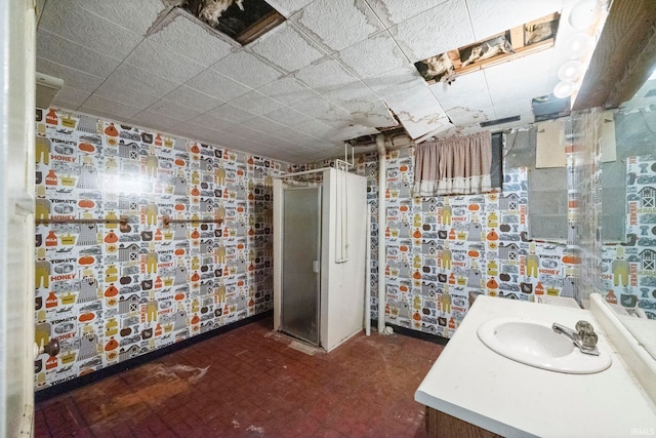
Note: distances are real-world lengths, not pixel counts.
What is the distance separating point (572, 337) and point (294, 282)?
8.01 feet

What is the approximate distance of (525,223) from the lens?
2.49 metres

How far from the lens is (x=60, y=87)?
1.58 meters

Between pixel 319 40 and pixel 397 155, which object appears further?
pixel 397 155

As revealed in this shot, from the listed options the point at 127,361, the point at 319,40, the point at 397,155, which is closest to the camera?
the point at 319,40

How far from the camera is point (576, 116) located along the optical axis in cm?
216

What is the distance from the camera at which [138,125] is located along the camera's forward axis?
2.48 metres

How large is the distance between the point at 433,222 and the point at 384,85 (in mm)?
1711

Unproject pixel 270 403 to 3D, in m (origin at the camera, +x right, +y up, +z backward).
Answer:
(-0.44, -1.41, -2.01)

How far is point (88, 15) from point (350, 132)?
2026 millimetres

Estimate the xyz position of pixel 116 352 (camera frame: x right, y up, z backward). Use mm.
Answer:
(-1920, -1209, -2375)

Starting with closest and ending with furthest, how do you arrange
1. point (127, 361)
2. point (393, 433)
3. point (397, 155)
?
point (393, 433), point (127, 361), point (397, 155)

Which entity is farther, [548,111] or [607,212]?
[548,111]

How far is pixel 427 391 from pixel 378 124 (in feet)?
7.15

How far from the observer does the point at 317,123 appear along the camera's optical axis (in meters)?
2.44

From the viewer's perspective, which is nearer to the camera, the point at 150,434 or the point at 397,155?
the point at 150,434

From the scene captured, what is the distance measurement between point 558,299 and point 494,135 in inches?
62.4

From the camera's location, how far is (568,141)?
7.55 feet

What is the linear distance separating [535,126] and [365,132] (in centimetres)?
157

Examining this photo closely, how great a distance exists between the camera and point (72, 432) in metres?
1.73

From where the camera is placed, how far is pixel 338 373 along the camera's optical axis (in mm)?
2369

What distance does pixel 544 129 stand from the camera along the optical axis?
2.39 m

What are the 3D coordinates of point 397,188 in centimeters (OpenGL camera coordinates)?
(84, 37, -319)
